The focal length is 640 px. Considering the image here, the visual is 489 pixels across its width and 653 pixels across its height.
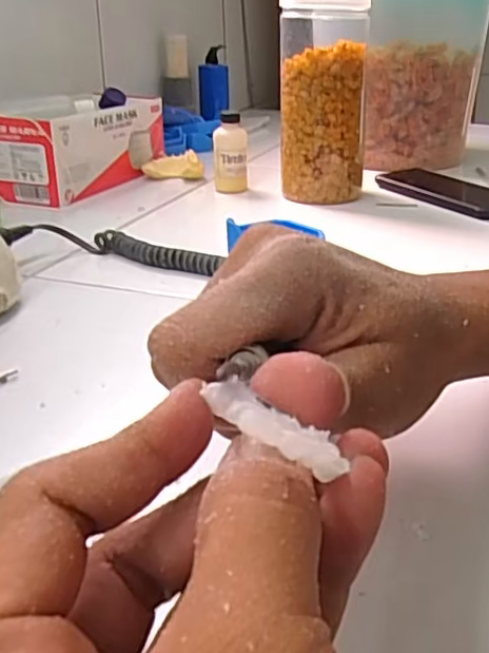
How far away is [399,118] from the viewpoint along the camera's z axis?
754 mm

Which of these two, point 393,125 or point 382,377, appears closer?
point 382,377

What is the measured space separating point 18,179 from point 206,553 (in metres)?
0.60

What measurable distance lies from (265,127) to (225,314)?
989mm

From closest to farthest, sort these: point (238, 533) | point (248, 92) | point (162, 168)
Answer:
point (238, 533) < point (162, 168) < point (248, 92)

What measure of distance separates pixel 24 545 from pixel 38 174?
55.9 cm

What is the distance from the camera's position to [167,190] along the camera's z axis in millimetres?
756

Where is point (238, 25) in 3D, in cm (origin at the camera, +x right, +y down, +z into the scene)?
(-1.3, -59.9, 121.2)

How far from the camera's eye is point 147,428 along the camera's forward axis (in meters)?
0.16

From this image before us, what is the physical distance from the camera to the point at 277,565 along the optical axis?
4.58 inches

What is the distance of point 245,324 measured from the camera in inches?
7.61

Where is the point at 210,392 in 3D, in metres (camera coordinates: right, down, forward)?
(-0.008, 0.016, 0.169)

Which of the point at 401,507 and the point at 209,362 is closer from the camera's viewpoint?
the point at 209,362

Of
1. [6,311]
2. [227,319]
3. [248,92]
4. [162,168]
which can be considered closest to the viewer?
[227,319]

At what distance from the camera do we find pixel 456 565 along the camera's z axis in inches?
9.27

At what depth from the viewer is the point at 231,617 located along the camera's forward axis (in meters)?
0.10

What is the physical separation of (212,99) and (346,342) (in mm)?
933

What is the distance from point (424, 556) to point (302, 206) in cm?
46.0

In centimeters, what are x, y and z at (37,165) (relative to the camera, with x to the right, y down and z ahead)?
(-20.0, -16.0, 63.5)

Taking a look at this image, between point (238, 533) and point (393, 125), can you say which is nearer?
point (238, 533)

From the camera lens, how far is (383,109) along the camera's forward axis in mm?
749

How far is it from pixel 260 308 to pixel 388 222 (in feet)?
1.44

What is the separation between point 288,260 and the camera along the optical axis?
0.664 ft
